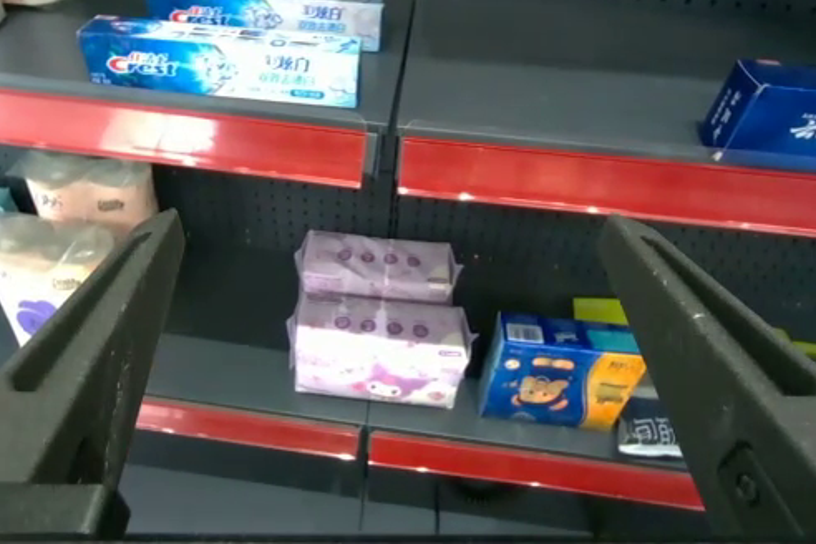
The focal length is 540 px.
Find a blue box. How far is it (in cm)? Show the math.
Location: (146, 53)
Edges: (82, 49), (356, 72)
Size in pixels = sqrt((356 - 82)^2 + (72 - 49)^2) = 275 px
Physical size: about 19.5 cm
Depth = focal length * physical size / size in pixels = 540 * 19.5 / 275 = 38.3 cm
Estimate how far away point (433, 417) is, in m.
0.65
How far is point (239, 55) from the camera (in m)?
0.37
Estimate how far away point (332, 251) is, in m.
0.73
